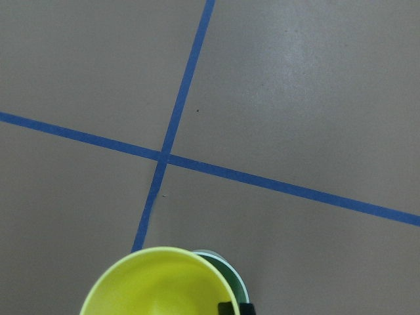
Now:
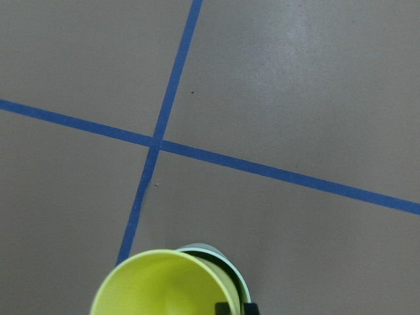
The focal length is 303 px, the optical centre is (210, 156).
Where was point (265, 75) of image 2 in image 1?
[264, 95]
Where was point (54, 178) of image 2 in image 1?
[70, 190]
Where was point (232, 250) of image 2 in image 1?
[235, 257]
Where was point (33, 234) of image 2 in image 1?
[50, 242]
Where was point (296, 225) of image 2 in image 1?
[295, 234]
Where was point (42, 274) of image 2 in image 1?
[57, 279]
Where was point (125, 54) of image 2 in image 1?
[135, 75]
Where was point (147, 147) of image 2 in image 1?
[156, 161]
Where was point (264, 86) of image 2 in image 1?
[263, 104]
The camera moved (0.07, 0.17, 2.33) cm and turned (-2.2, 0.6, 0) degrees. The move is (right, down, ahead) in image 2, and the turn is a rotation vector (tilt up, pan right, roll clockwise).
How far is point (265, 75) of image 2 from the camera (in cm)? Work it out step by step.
In image 1: (264, 95)
Lens distortion: small
Corrected for the turn = (264, 95) rotated by (2.2, -0.6, 0) degrees = (261, 83)
Shift in y = 83 - 75 = 8 px, too small to triangulate
Estimated depth ≈ 29.7 cm
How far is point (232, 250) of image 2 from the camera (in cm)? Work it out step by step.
In image 1: (235, 257)
Lens distortion: small
Corrected for the turn = (235, 257) rotated by (2.2, -0.6, 0) degrees = (232, 244)
Shift in y = 244 - 250 = -6 px, too small to triangulate
Estimated depth ≈ 27.9 cm
